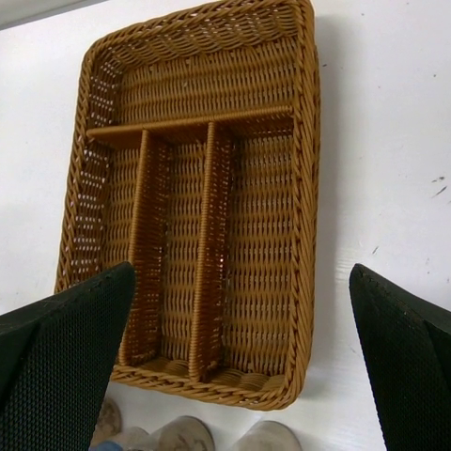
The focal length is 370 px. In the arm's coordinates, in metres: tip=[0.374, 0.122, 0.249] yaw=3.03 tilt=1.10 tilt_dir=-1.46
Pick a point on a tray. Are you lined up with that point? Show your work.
Tray: pixel (194, 178)
Going straight down, the gripper lands at: (345, 282)
Gap right in the image ≈ -0.168 m
Gap up in the image ≈ 0.121 m
Image right, in the arm's axes = (cos(yaw), sin(yaw)) = (cos(3.03), sin(3.03)) = (-0.994, 0.111)
Image up, in the arm's axes = (-sin(yaw), cos(yaw)) = (-0.111, -0.994)
Move = gap right × image right + gap up × image up = -0.168 × (-0.994, 0.111) + 0.121 × (-0.111, -0.994) = (0.154, -0.139) m
Goal = tip + move = (0.374, 0.122) + (0.154, -0.139) = (0.528, -0.017) m
Distance to move = √(0.154² + (-0.139)²) = 0.207 m
Lined up (within 0.02 m)? 0.207 ≥ 0.02, so no
